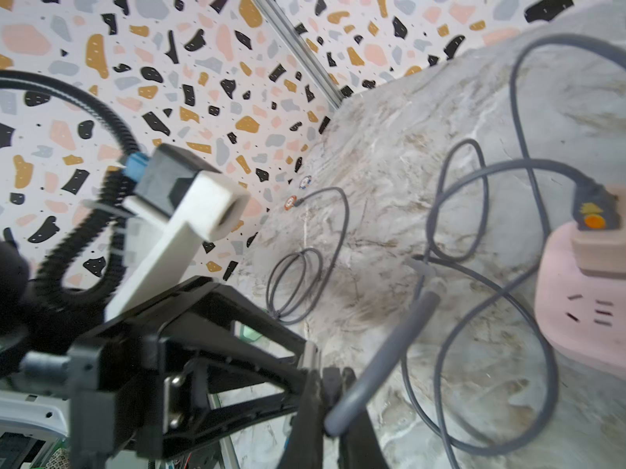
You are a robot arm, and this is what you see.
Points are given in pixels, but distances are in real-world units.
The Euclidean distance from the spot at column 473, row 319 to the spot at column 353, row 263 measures 17.9 cm.
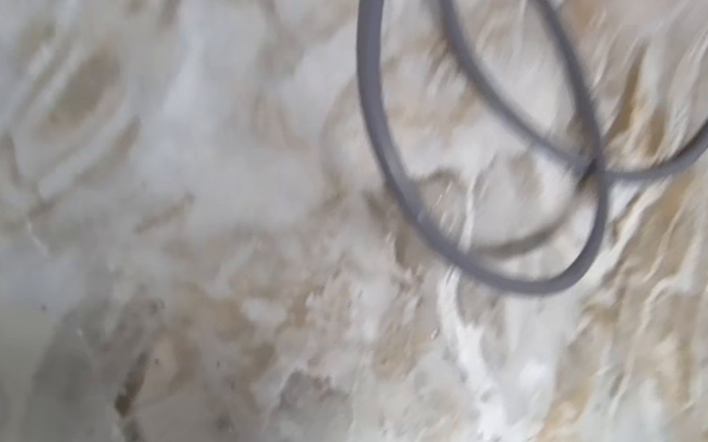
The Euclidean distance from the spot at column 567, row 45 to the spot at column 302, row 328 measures 12.9 cm.
